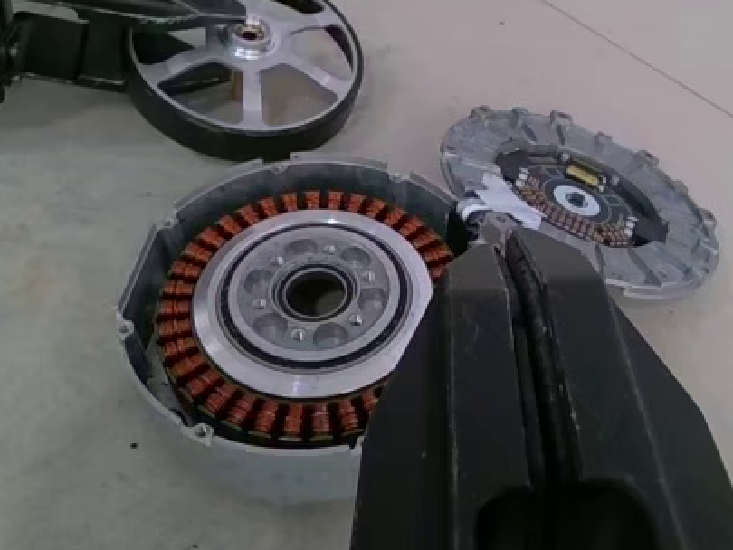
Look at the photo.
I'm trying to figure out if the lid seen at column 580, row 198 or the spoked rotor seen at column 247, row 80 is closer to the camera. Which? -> lid
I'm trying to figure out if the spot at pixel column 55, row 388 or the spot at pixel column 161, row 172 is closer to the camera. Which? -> spot at pixel column 55, row 388
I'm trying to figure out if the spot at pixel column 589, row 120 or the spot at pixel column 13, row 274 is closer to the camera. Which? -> spot at pixel column 13, row 274
